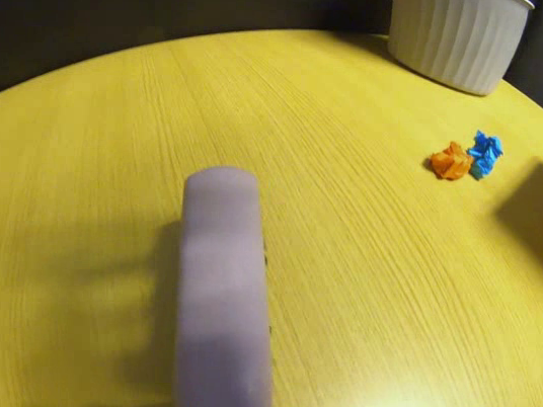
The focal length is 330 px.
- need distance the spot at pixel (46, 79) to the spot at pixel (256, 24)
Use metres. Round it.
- about 0.31 metres
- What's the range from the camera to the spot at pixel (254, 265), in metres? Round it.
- about 0.12 metres
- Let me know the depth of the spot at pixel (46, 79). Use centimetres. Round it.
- about 34 centimetres
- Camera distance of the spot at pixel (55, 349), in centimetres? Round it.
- about 13 centimetres
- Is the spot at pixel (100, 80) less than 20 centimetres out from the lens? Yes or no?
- no
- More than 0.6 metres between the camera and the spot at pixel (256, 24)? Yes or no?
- no
